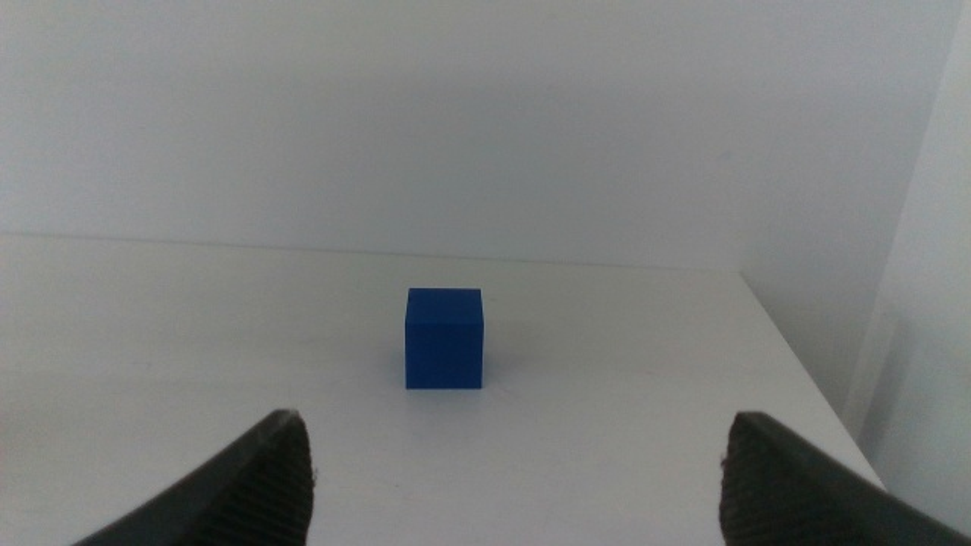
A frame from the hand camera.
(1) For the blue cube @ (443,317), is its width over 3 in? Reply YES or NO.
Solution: NO
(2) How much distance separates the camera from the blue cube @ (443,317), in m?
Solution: 0.436
